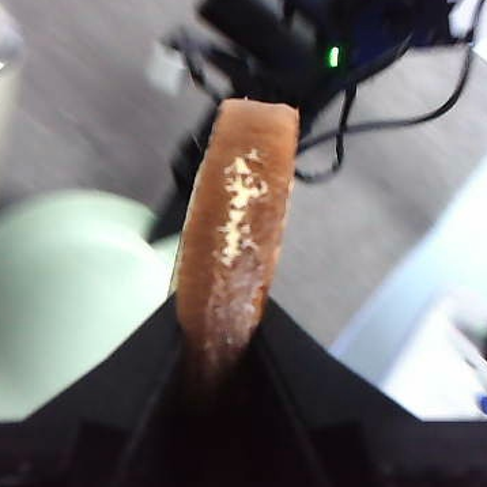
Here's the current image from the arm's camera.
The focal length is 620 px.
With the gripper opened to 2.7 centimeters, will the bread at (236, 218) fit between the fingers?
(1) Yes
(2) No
1
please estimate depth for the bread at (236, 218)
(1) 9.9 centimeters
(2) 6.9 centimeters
1
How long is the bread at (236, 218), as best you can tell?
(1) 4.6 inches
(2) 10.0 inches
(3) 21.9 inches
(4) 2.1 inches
4
